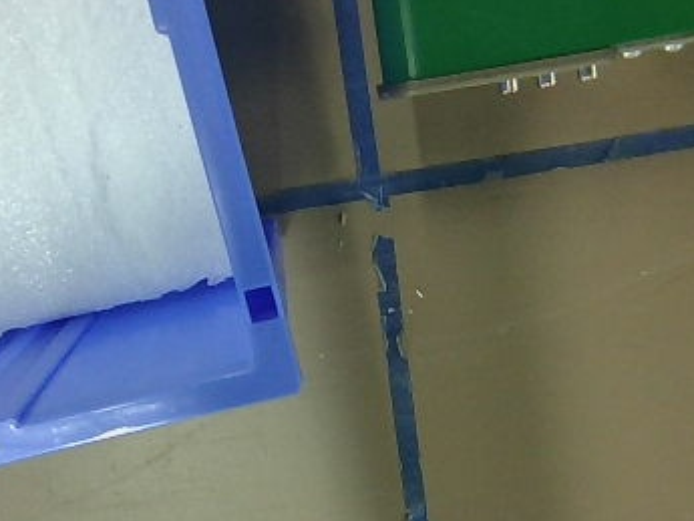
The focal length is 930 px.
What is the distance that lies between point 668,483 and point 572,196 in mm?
147

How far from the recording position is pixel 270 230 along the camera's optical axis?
391 millimetres

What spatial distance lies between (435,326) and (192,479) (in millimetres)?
132

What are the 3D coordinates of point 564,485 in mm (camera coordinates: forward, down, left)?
(438, 106, -102)

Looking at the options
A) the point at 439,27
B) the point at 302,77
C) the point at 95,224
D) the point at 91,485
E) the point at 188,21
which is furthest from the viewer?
the point at 91,485

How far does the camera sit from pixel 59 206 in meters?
0.362

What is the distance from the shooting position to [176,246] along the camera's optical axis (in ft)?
1.209

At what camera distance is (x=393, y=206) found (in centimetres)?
40.5

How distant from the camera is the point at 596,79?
40.2 cm

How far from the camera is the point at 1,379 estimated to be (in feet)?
1.065

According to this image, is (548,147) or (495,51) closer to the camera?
(495,51)

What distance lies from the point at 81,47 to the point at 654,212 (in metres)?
0.248

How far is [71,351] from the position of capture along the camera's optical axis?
1.116 ft

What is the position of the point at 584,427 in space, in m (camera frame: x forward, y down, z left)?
(0.432, 0.077, -0.110)

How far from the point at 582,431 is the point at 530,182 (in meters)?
0.119

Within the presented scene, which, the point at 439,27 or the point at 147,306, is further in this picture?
the point at 147,306

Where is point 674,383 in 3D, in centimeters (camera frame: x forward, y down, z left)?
(43.2, 5.7, -15.0)

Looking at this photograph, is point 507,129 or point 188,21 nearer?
point 188,21

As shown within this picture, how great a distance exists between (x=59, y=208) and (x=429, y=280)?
0.523ft

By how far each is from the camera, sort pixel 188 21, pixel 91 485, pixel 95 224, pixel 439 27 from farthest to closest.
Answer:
pixel 91 485, pixel 95 224, pixel 439 27, pixel 188 21

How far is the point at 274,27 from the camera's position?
15.22 inches

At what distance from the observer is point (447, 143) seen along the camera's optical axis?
0.402 m

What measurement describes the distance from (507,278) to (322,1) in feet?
0.465
